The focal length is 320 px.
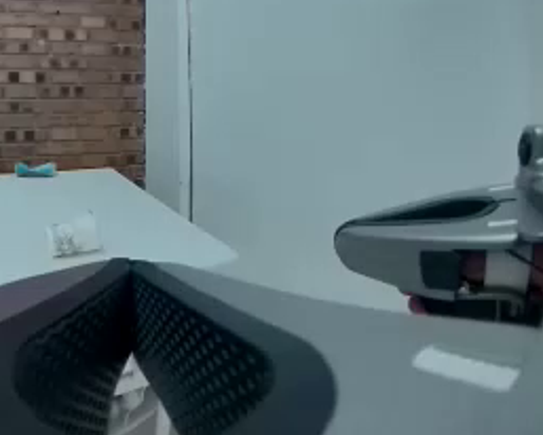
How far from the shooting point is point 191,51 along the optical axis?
35.95 inches

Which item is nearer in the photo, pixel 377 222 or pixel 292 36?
pixel 377 222

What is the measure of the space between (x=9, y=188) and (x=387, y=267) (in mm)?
972

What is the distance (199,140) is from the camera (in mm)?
986

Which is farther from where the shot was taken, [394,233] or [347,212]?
[347,212]

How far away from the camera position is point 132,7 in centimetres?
105.8

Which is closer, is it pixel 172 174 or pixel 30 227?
pixel 30 227

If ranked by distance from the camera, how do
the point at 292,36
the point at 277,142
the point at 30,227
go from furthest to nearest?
the point at 277,142, the point at 292,36, the point at 30,227

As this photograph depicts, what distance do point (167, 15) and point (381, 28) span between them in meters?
0.826

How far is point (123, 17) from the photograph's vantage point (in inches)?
41.31

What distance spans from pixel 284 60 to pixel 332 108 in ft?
0.538

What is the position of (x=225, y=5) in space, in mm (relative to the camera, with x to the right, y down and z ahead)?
(-87, -572, 756)

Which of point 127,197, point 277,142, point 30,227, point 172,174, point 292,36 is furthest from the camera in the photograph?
point 172,174

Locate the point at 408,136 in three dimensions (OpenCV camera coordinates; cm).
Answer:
(23.5, -12.1, 55.9)

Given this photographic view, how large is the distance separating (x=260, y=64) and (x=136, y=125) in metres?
0.760

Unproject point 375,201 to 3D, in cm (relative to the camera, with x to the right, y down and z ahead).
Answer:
(18.9, -2.3, 63.4)

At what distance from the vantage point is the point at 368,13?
1.740 ft

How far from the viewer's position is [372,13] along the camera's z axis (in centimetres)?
52.5

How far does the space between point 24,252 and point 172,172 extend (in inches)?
29.36

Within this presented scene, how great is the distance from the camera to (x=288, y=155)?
0.750 metres

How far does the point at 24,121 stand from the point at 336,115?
110.0 cm

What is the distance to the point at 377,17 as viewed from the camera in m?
0.523

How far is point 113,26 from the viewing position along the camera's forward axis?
103.2cm
